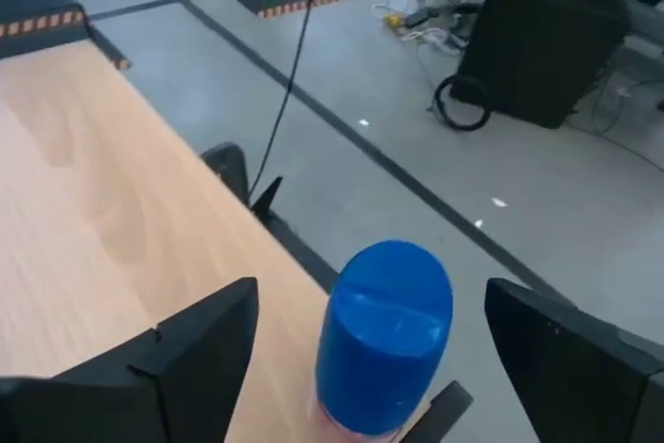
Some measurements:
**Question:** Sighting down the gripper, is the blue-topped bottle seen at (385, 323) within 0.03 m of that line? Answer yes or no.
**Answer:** yes

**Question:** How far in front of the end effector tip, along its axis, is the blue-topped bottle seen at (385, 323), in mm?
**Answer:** 6 mm

